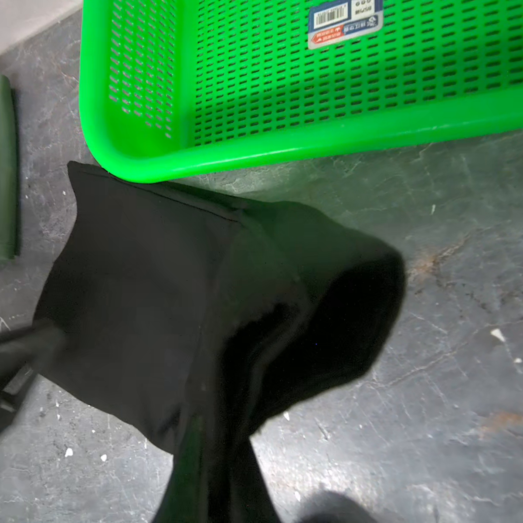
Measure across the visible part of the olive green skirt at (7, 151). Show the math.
True size ≈ 23.2 cm
Endpoints: (1, 261), (11, 87)
Apparent size = √((11 − 1)² + (261 − 87)²) = 174 px
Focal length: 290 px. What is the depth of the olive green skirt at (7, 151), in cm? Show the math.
Depth = focal length × true size / apparent size = 290 × 23.2 / 174 = 38.7 cm
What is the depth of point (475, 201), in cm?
19.8
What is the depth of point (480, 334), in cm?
19.2
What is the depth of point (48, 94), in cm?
38.5
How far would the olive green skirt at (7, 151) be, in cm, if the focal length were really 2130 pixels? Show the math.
Depth = focal length × true size / apparent size = 2130 × 23.2 / 174 = 284.0 cm
